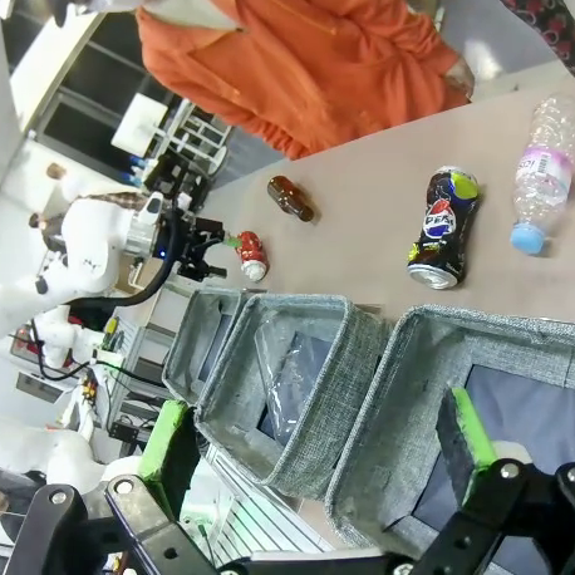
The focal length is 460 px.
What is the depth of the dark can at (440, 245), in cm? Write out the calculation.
Actual size ≈ 13.7 cm
Edges: (432, 288), (456, 167)
Apparent size = √((456 − 432)² + (288 − 167)²) = 123 px
Depth = focal length × actual size ÷ apparent size = 460 × 13.7 ÷ 123 = 51.2 cm
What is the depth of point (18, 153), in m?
4.787
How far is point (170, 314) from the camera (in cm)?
319.6
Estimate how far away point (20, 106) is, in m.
4.593
